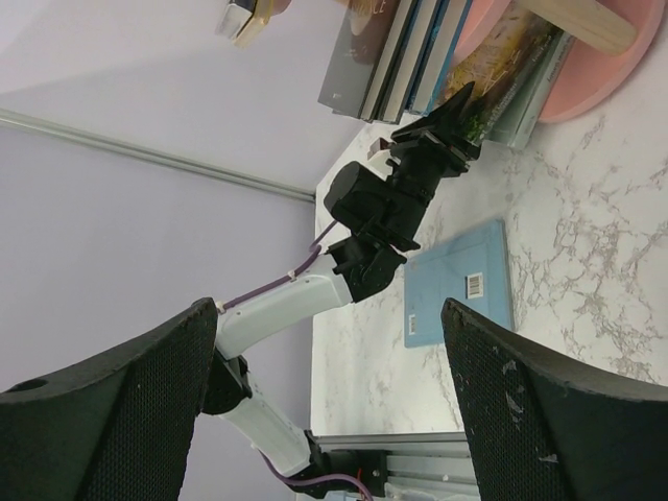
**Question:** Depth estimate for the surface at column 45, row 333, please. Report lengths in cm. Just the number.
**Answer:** 88.2

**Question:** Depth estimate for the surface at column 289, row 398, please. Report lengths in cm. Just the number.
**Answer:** 105.8

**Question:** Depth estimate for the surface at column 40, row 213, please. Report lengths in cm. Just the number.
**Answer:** 97.0

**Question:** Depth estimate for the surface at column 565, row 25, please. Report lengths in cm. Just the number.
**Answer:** 37.6

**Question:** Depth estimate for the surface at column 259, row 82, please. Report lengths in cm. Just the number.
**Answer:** 92.2

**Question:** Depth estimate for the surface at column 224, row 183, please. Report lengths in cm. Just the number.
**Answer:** 122.1

